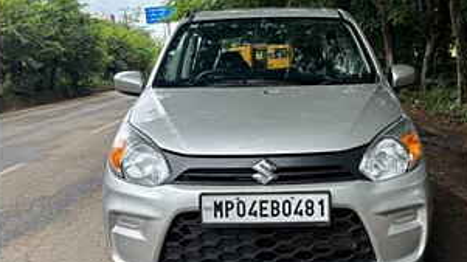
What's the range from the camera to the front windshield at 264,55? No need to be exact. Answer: about 384 cm
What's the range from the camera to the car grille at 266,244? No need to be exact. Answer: about 277 cm
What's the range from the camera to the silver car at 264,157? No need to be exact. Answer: about 275 cm
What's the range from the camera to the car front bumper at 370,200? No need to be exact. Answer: about 275 cm
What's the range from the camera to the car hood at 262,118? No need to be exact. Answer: about 297 cm
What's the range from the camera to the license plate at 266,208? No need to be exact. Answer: about 271 cm
